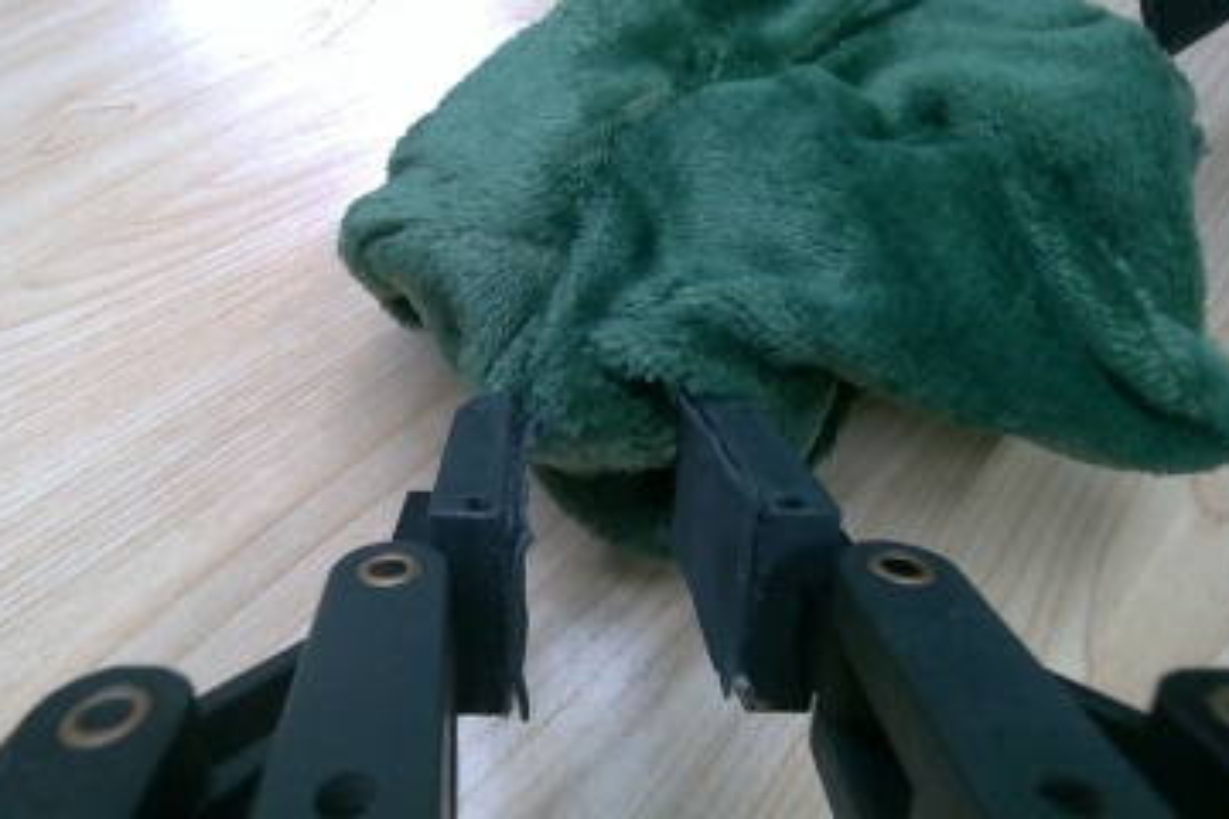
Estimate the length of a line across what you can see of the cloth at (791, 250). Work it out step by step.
Physical size ≈ 14.2 cm
Endpoints: (386, 313), (1193, 188)
Size in the image = sqrt((1193 - 386)^2 + (313 - 188)^2) = 817 px
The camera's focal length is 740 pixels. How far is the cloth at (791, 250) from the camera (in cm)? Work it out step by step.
Depth = focal length * physical size / size in the image = 740 * 14.2 / 817 = 12.9 cm
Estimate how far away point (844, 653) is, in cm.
7.0
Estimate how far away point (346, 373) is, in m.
0.171
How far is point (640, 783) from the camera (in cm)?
12.4
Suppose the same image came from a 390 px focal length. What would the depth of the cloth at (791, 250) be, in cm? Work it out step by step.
Depth = focal length * physical size / size in the image = 390 * 14.2 / 817 = 6.8 cm
